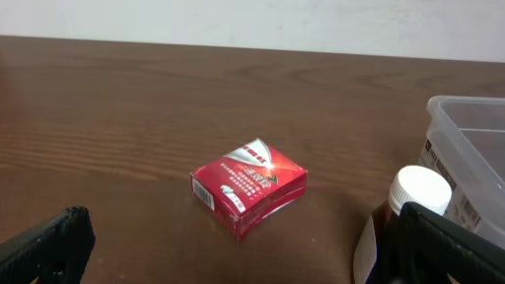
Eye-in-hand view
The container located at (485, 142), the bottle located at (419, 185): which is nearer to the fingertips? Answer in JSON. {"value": "bottle"}
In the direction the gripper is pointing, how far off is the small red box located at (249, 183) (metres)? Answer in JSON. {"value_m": 0.151}
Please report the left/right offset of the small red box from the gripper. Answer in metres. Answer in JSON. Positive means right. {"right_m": 0.011}
